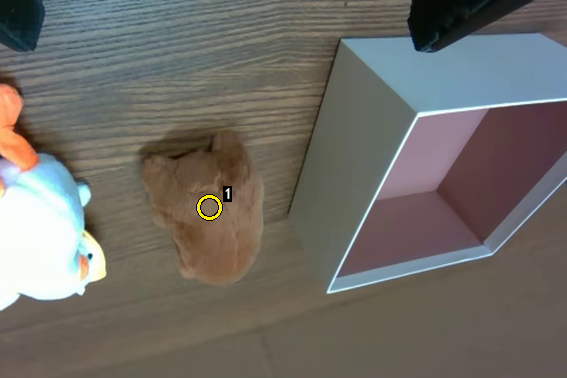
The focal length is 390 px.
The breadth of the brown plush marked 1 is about 7 centimeters.
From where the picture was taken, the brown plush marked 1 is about 26 centimeters away.
